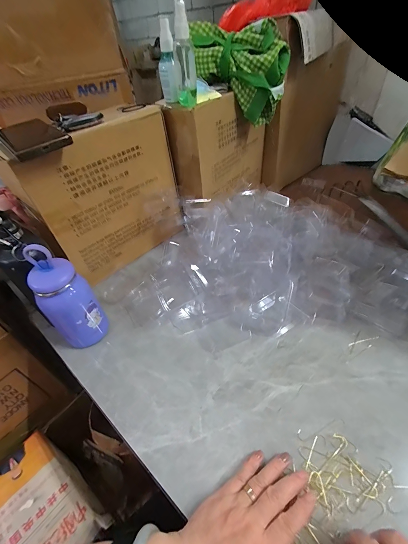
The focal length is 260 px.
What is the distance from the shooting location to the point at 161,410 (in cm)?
36.1

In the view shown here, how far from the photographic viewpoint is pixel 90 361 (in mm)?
429

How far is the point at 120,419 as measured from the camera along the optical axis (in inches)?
14.16

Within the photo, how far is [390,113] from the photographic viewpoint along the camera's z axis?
0.788 meters

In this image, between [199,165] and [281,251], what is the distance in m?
0.246

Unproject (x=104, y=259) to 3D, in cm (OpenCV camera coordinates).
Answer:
(-21.0, -2.6, 54.4)

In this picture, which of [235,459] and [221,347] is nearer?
[235,459]

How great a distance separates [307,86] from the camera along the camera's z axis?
0.668 metres

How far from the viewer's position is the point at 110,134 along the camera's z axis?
43.8cm

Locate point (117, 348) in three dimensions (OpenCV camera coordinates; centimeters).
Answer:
(-14.9, 13.1, 44.2)

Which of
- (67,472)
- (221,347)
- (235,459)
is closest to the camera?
(235,459)

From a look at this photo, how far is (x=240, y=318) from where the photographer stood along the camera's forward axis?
1.462 ft

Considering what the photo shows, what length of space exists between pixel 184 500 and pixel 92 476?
2.497 feet

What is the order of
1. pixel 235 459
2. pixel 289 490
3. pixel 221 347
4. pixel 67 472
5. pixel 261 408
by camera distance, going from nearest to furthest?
pixel 289 490
pixel 235 459
pixel 261 408
pixel 221 347
pixel 67 472

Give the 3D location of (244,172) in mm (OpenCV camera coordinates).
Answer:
(107, -262, 678)

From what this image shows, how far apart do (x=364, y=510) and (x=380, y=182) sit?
77.0 cm

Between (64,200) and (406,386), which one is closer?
(406,386)

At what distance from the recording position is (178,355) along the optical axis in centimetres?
42.0

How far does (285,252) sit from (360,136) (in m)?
0.631

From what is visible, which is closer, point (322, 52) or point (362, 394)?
point (362, 394)

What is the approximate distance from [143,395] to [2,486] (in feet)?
1.479

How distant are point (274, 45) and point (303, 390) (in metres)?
0.604

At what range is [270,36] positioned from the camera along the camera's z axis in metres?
0.476
